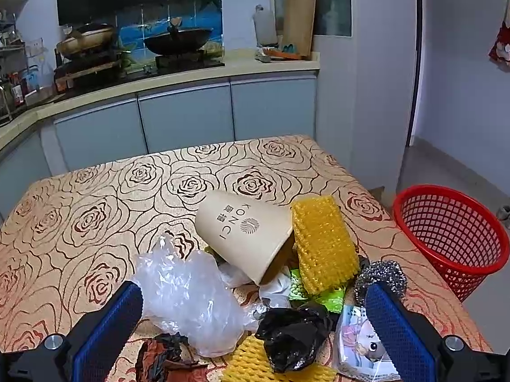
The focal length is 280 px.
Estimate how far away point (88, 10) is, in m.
0.951
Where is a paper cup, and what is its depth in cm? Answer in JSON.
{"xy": [246, 231], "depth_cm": 23.0}
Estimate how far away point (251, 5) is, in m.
1.278
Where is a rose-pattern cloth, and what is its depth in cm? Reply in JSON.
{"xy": [73, 237], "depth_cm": 34.1}
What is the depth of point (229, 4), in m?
1.246
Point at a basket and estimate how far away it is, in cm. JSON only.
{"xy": [460, 237], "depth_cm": 40.1}
